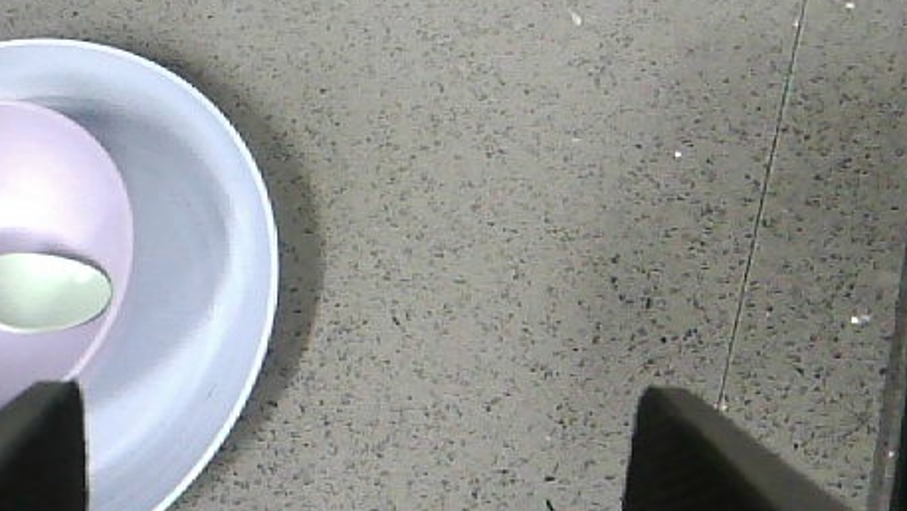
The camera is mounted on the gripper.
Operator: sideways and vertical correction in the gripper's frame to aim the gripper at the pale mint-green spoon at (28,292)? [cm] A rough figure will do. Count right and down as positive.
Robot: (-13, 9)
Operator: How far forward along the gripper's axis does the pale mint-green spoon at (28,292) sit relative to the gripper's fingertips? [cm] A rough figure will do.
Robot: 24
